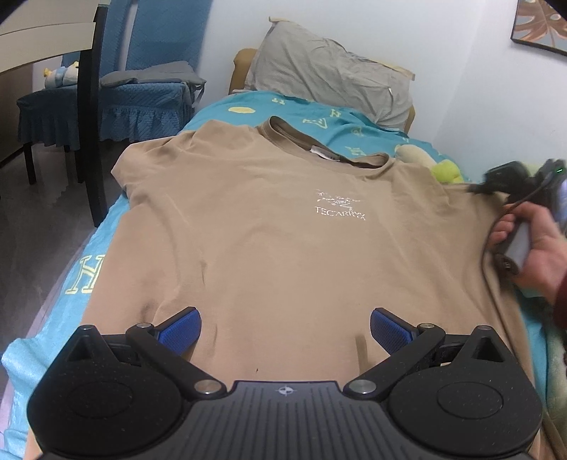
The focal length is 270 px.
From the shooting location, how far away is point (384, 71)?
878 millimetres

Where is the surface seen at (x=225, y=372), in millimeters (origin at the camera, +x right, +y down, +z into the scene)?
(-36, 74, 141)

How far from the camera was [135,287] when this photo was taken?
16.0 centimetres

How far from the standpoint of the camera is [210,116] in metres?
0.542

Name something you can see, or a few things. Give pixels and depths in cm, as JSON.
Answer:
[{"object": "grey pillow", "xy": [330, 85], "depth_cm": 84.1}, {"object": "blue bed sheet", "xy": [82, 280], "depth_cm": 17.2}, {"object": "tan T-shirt", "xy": [276, 248], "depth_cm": 23.1}, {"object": "dark table leg", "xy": [94, 117], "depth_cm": 49.6}, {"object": "green plush toy", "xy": [445, 172], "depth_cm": 48.1}]

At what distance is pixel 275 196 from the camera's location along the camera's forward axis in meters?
0.291

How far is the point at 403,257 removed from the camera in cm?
25.8

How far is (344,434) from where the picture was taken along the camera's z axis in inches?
1.70

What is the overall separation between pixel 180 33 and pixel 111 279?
3.995 ft

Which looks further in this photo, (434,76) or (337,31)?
(434,76)

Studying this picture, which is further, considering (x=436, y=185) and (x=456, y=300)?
(x=436, y=185)

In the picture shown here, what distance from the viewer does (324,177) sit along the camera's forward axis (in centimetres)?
37.4

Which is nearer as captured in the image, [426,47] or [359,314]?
[359,314]

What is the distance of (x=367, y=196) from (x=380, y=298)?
7.21 inches

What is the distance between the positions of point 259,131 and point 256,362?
1.236ft

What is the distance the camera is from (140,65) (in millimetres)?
852

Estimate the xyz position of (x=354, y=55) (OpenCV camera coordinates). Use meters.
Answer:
(0.291, -0.812, 0.870)
